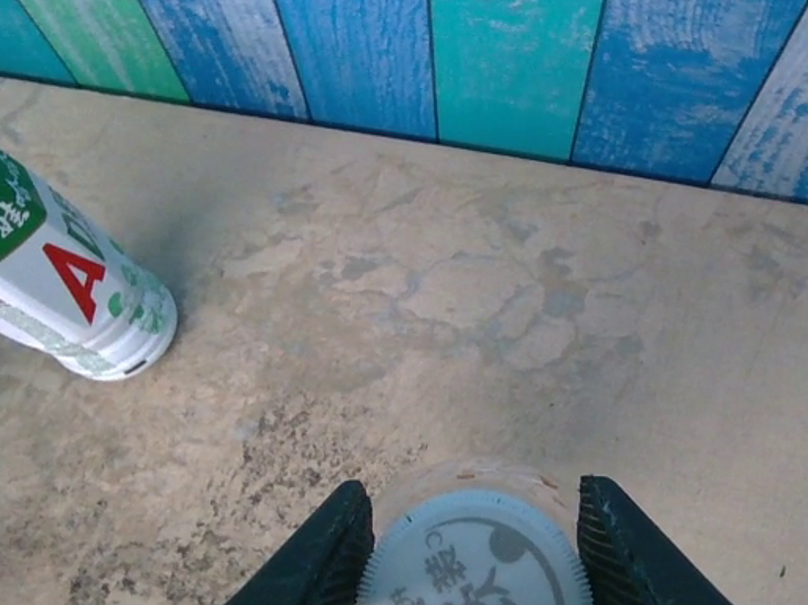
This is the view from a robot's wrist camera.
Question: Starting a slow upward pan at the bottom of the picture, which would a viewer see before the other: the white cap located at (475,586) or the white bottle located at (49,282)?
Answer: The white cap

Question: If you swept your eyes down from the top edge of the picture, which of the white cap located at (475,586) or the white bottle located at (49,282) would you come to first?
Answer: The white bottle

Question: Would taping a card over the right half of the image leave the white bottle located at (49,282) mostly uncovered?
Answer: Yes

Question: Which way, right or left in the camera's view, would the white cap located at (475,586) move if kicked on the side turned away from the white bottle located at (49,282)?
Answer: Left

